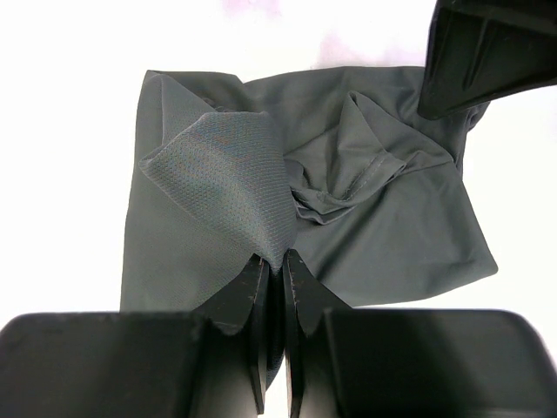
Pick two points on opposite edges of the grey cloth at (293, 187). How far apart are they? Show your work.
True size ≈ 24.1 cm
Endpoints: (131, 191), (462, 184)
Apparent size = √((462 - 131)² + (191 - 184)²) = 331 px
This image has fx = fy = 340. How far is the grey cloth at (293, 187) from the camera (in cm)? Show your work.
Distance = focal length · true size / apparent size = 340 · 24.1 / 331 = 24.8 cm
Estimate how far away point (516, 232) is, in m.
0.293
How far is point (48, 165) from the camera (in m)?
0.230
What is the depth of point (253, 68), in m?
0.241
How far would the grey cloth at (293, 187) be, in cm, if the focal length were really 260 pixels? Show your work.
Distance = focal length · true size / apparent size = 260 · 24.1 / 331 = 18.9 cm
